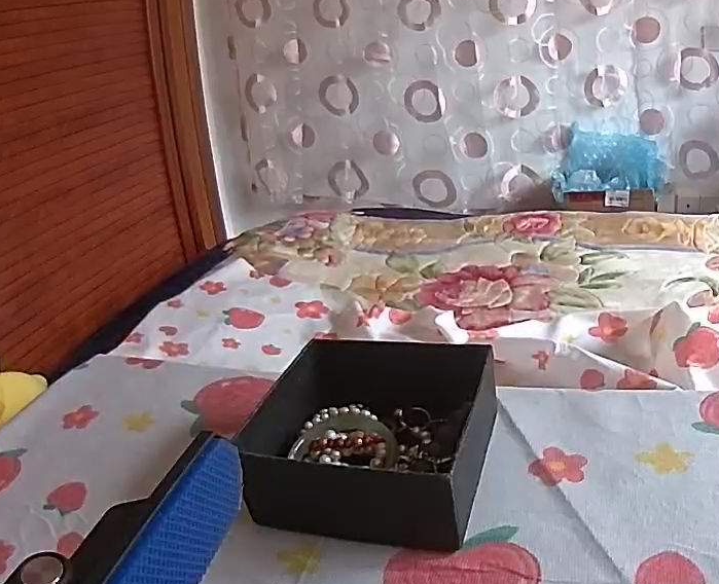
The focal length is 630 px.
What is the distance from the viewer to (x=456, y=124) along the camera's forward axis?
2.15 metres

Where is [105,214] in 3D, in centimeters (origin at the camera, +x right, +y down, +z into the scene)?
(-53.6, -15.2, 124.3)

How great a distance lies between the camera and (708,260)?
1.18 metres

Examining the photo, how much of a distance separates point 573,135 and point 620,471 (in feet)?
6.26

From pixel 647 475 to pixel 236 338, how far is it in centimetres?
86.5

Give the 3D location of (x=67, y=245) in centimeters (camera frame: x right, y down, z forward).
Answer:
(-57.6, -8.2, 114.2)

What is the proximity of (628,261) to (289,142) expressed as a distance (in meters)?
1.51

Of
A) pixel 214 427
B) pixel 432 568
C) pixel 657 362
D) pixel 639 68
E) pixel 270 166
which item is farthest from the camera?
pixel 270 166

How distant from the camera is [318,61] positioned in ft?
7.25

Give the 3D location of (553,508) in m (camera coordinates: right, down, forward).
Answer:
(0.104, 0.123, 0.329)

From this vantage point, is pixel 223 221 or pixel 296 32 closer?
pixel 296 32

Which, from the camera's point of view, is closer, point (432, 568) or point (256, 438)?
point (432, 568)

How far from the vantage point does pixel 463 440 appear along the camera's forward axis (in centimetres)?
31.9

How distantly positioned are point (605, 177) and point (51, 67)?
1.68 metres

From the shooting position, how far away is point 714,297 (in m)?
1.04

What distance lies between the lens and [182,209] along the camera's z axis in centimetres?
150.7

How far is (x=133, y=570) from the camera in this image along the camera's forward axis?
0.260 ft

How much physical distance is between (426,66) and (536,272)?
1.11 metres

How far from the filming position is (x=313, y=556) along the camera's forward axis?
331 mm

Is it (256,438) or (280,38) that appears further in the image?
(280,38)

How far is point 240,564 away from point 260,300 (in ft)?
3.07

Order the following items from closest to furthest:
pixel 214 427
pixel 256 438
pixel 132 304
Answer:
pixel 256 438, pixel 214 427, pixel 132 304

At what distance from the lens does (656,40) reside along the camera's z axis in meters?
1.81
